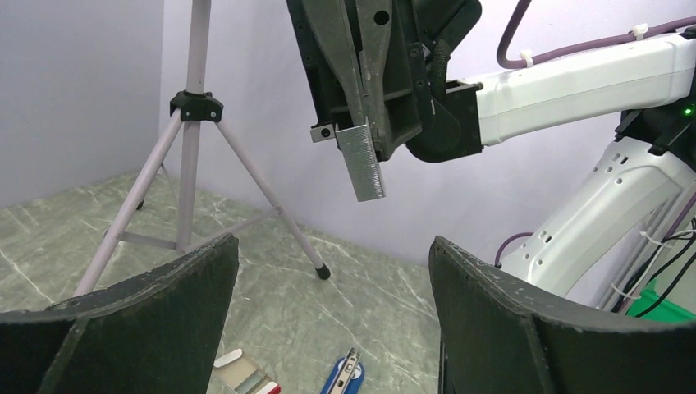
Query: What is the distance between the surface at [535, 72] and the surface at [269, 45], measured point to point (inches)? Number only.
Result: 20.8
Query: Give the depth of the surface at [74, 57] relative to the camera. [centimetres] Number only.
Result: 58.9
